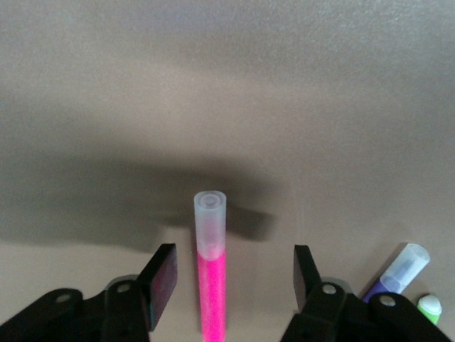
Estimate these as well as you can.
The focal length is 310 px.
the blue marker near (412, 259) depth along approach from the gripper tips: 2.6 cm
horizontal and vertical TCP correction for the pink marker near (209, 204): left: 1.0 cm; up: 4.2 cm
the blue marker near (412, 259) lateral offset from the jaws: right: 11.0 cm
